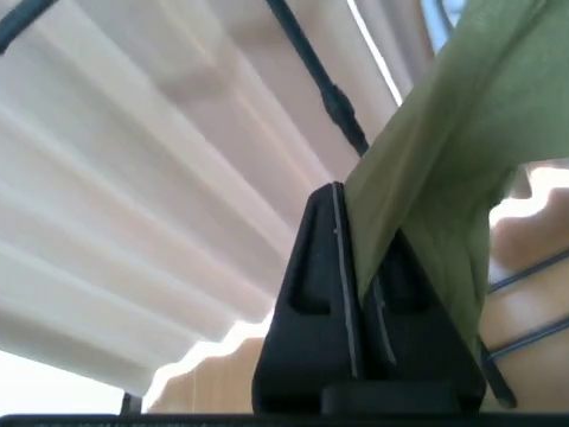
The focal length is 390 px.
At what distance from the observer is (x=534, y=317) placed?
991mm

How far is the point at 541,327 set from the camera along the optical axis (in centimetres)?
96.6

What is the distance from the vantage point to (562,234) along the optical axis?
1032 millimetres

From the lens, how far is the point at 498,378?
3.120 feet

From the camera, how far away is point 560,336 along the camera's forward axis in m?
0.927

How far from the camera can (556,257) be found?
102.2cm

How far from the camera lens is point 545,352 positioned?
927 millimetres

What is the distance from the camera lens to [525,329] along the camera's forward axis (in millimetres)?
985

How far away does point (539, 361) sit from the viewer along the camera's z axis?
3.032 ft
